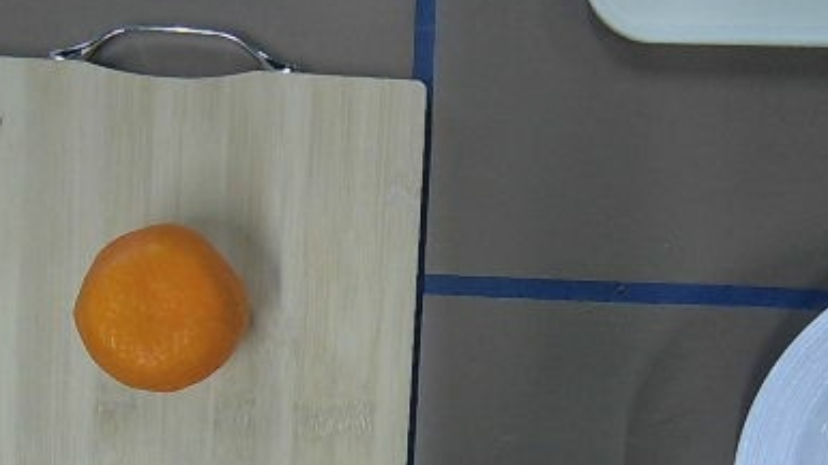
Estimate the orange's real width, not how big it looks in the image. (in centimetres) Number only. 7.1
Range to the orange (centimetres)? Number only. 41.1
